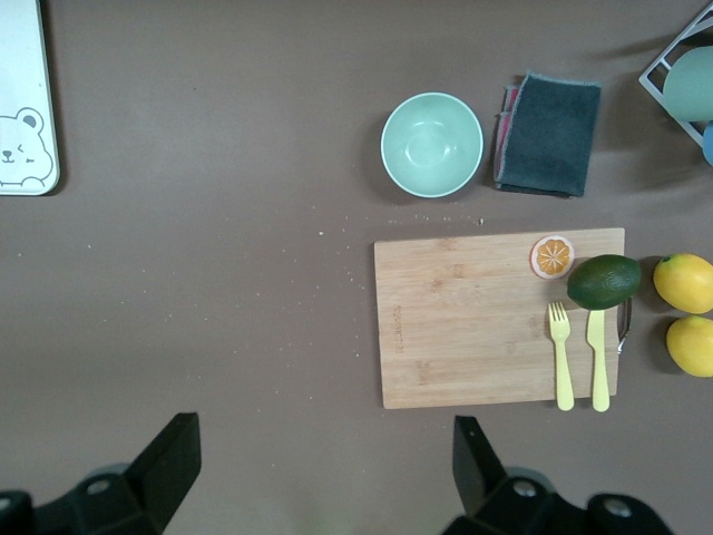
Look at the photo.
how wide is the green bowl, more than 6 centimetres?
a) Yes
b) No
a)
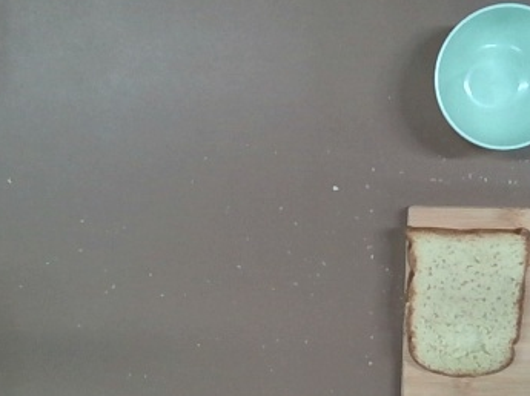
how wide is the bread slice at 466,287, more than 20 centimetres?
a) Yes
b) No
b)
